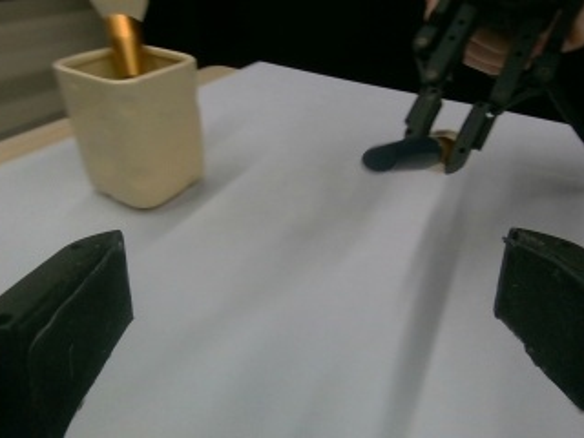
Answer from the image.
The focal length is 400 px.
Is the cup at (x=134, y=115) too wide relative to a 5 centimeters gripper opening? yes
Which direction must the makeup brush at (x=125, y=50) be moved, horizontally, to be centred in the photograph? right
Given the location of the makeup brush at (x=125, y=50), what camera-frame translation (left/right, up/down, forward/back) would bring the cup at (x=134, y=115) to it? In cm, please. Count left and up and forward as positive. (2.0, 6.2, 3.7)
